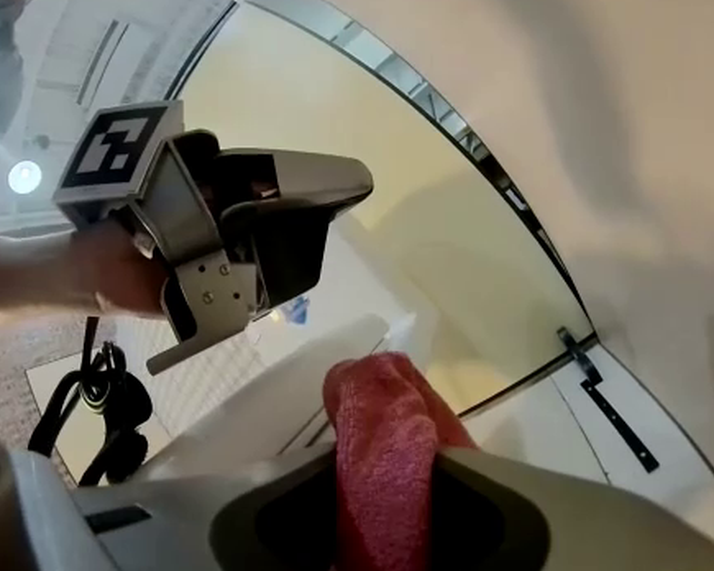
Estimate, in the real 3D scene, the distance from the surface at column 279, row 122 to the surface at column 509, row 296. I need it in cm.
Approximately 83.5 cm.
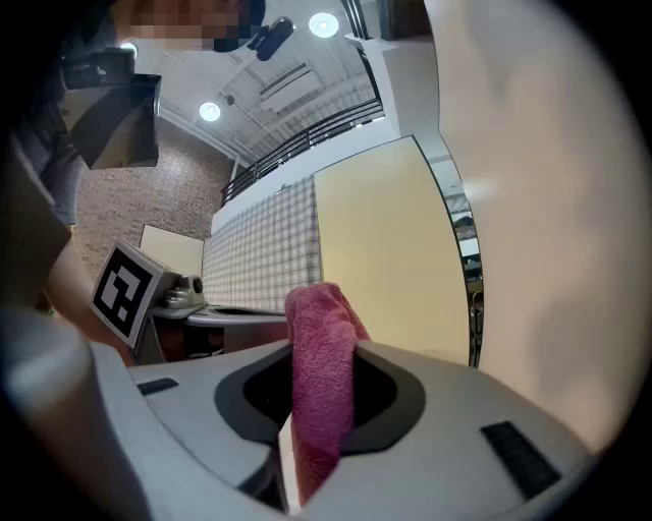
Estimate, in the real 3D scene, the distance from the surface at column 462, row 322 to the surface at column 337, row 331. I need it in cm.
Approximately 74.2 cm.
